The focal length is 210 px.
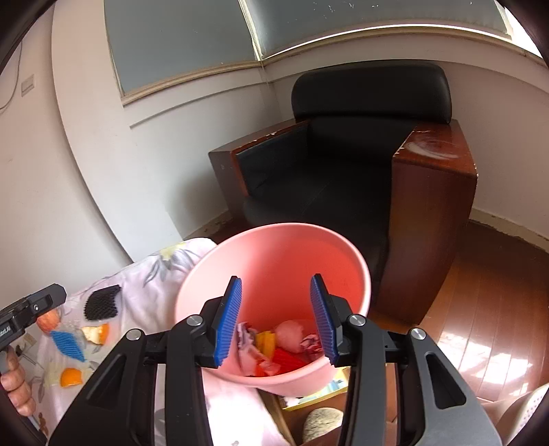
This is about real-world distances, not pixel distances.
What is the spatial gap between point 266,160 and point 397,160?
58.2 centimetres

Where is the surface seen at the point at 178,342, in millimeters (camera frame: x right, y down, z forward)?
(-36, 43, 64)

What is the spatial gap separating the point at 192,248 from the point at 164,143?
35.73 inches

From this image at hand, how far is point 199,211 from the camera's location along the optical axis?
126.4 centimetres

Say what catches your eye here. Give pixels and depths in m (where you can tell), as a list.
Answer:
- pink plastic bin (275, 309): 0.373 m
- black armchair (360, 154): 0.816 m
- blue foam net (69, 343)

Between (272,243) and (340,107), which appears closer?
(272,243)

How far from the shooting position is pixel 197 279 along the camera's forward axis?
0.27 m

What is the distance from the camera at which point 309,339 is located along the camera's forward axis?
1.074 ft

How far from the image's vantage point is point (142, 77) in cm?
73.2

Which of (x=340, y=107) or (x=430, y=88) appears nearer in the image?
(x=430, y=88)

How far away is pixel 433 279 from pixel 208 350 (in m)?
0.55

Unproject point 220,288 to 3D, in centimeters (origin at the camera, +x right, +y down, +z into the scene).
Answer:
(-8.2, 9.3, 30.0)

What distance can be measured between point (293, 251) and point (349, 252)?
0.327 ft

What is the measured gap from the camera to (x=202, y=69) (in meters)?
0.93

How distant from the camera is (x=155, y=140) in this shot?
942 mm

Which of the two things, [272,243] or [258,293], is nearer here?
[272,243]

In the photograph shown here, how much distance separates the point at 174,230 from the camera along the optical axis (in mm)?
941

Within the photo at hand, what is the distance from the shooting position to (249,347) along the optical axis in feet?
0.99
